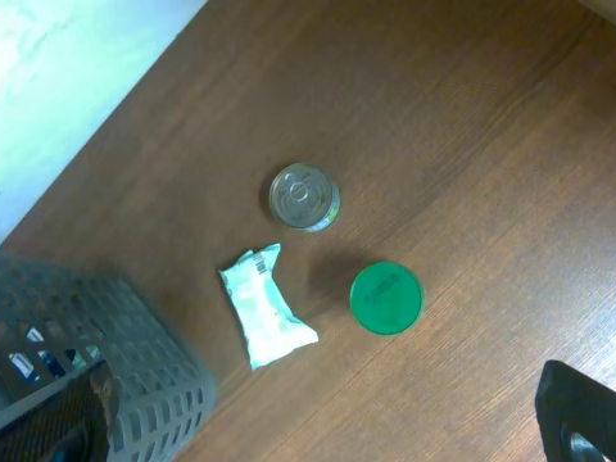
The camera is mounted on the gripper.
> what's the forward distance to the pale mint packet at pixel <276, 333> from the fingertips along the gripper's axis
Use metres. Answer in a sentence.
Moving straight along its axis, the tool tip reaches the level of the pale mint packet at pixel <276, 333> after 0.293 metres.
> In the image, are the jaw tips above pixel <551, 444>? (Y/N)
Y.
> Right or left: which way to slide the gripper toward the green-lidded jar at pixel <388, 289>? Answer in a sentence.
From the hand's current position, the green-lidded jar at pixel <388, 289> is to the right.
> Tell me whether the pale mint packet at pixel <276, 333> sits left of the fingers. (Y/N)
Y.
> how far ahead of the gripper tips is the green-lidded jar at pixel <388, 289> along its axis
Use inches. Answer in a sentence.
The axial distance from the jaws to the green-lidded jar at pixel <388, 289> is 9.8 inches.
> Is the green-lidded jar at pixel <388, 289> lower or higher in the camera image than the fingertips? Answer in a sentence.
The green-lidded jar at pixel <388, 289> is higher in the camera image.
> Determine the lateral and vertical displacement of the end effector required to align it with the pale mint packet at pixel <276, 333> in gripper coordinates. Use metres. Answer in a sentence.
The alignment correction needed for the pale mint packet at pixel <276, 333> in the end effector's frame is 0.059 metres left and 0.218 metres down.
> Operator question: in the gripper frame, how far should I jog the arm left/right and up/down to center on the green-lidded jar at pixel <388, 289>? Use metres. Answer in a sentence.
The sideways and vertical offset from the gripper's axis to the green-lidded jar at pixel <388, 289> is 0.052 metres right and 0.133 metres down.
